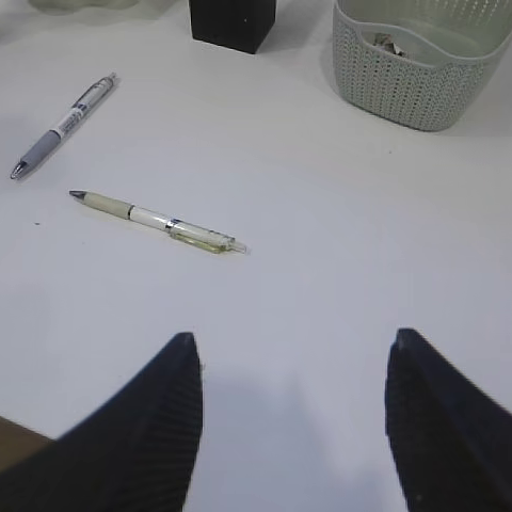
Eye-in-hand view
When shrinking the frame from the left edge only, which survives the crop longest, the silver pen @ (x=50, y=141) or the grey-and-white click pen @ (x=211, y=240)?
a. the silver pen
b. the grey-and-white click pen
b. the grey-and-white click pen
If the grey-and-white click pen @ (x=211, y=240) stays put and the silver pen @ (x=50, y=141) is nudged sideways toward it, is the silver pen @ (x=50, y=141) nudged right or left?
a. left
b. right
b. right
